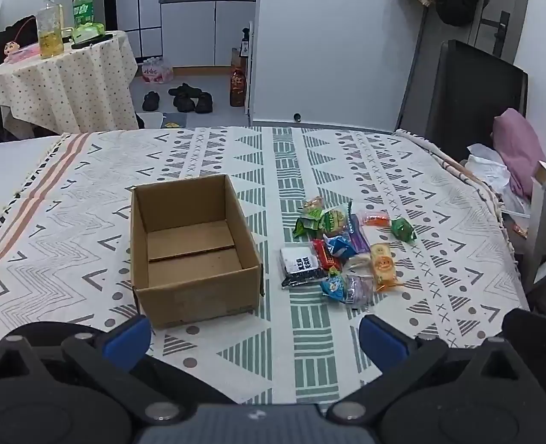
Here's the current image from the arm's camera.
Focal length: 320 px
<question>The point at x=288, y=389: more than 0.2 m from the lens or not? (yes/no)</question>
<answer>Yes.</answer>
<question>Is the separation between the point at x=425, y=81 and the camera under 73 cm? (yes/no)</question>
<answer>No.</answer>
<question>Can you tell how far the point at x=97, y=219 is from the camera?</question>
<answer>About 53.3 cm.</answer>
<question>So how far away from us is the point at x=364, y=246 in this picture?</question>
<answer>Roughly 48.8 cm from the viewpoint.</answer>
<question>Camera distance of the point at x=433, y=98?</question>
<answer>That's 84.8 cm.</answer>
